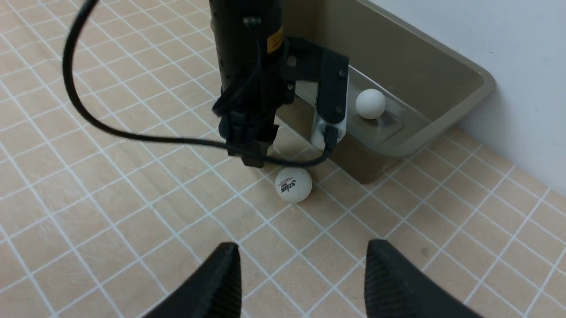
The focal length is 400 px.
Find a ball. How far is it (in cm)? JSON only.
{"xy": [293, 181], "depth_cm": 42.1}
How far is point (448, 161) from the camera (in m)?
0.521
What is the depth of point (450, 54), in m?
0.508
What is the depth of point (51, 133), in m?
0.478
